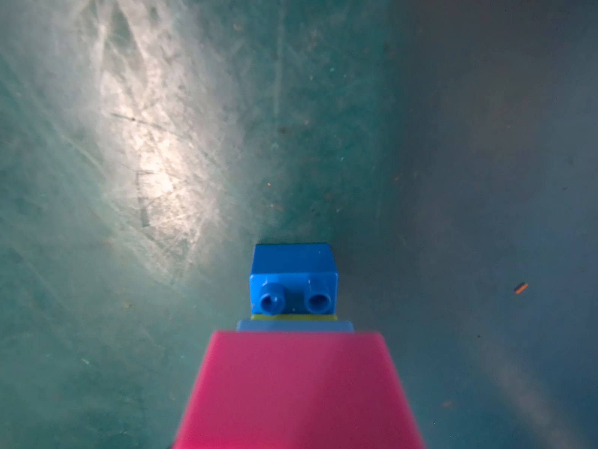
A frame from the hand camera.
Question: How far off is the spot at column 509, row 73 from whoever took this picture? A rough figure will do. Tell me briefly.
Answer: The distance between the lens and the spot at column 509, row 73 is 9 cm.

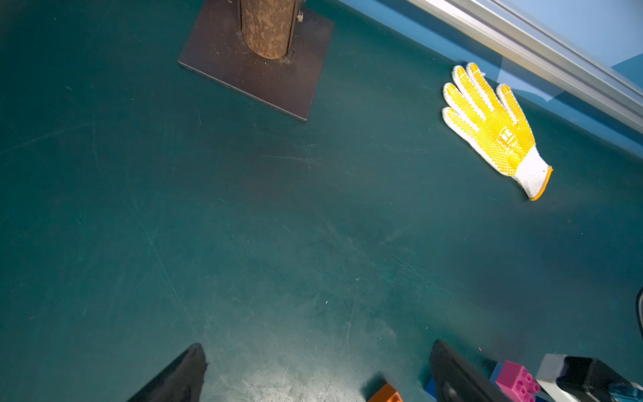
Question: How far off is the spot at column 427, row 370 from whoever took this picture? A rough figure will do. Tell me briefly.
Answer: The distance between the lens and the spot at column 427, row 370 is 27 cm.

